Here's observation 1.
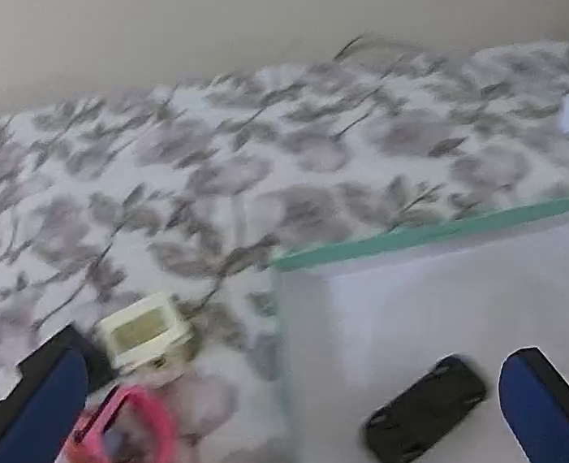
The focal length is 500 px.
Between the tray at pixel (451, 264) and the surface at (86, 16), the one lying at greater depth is the surface at (86, 16).
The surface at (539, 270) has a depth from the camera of 31.2cm.
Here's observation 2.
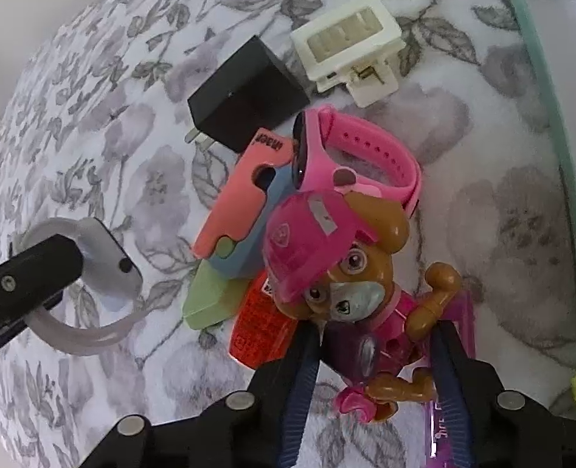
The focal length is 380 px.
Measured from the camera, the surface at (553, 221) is 12.2cm away.
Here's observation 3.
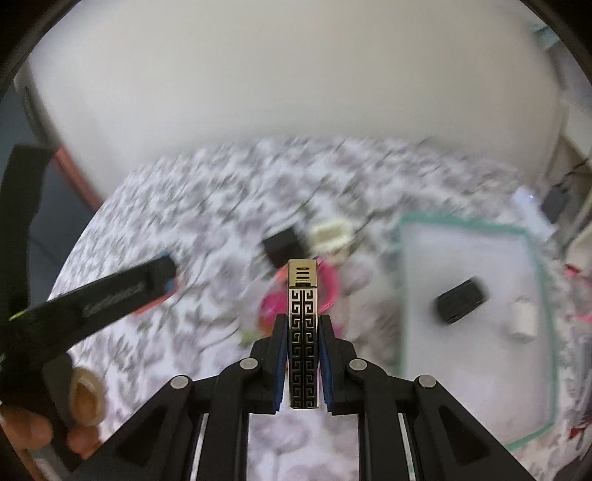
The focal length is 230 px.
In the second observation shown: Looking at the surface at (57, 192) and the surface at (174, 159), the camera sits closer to the surface at (174, 159).
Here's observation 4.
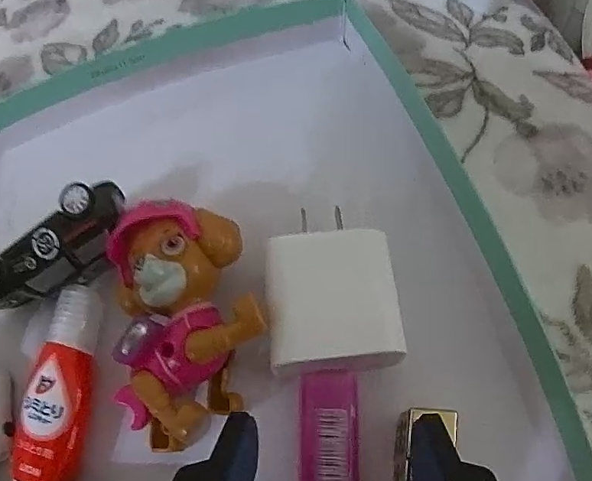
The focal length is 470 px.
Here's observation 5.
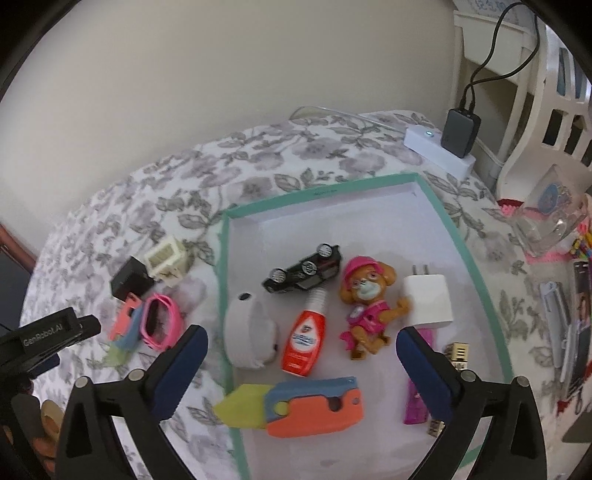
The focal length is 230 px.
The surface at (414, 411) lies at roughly 13.2cm from the camera.
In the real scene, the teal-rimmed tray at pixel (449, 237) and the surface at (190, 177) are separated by 39.6cm, point to point.
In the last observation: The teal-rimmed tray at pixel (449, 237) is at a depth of 19.8cm.
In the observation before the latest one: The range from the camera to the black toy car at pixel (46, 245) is 15.4cm.
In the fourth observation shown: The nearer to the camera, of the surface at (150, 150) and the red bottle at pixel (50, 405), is the red bottle at pixel (50, 405).
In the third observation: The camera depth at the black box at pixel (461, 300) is 19.8cm.
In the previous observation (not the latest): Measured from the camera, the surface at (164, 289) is 14.0cm away.
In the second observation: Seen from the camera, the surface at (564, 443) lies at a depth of 5.3cm.
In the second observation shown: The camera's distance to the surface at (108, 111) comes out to 29.8cm.
